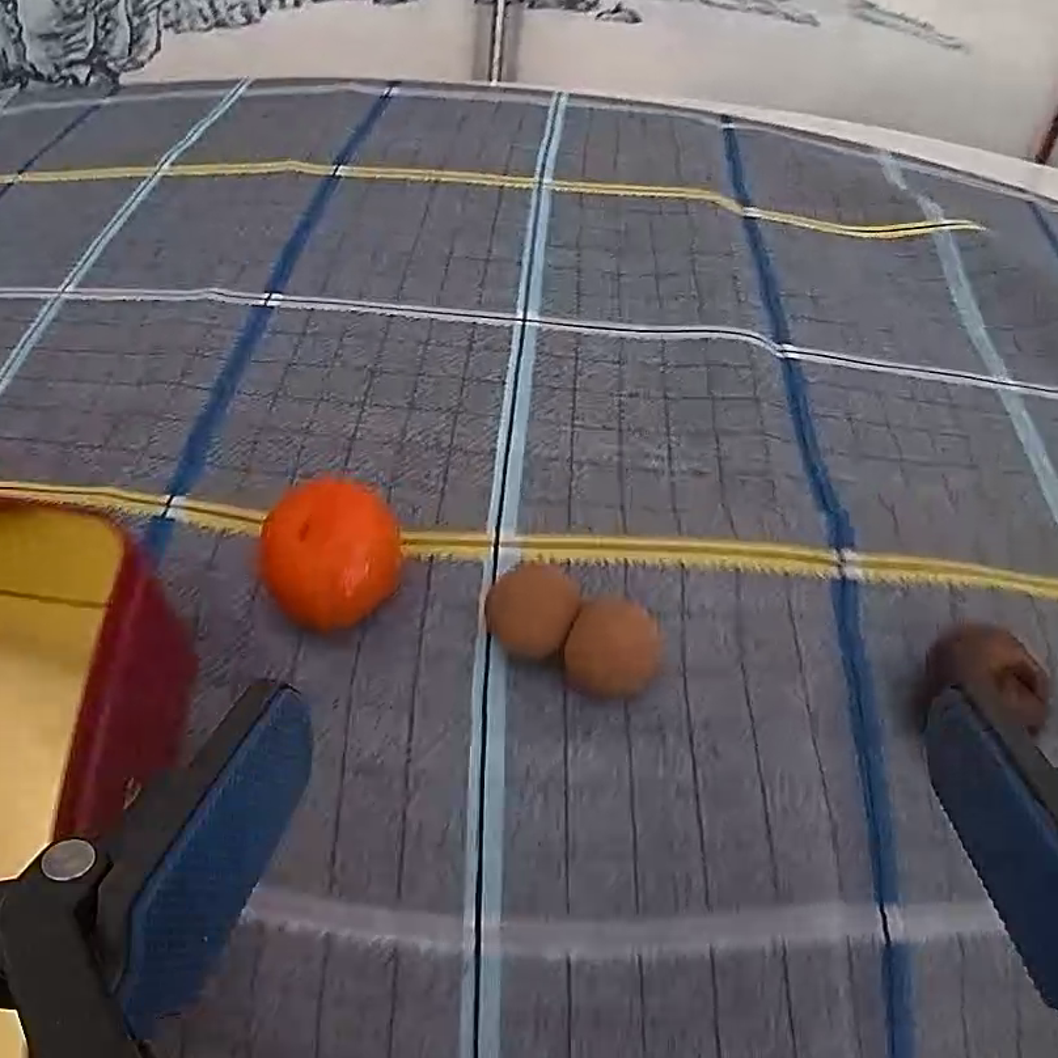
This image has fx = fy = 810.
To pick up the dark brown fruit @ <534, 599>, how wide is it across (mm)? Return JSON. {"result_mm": 22}
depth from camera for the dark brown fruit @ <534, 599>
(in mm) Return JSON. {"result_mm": 201}
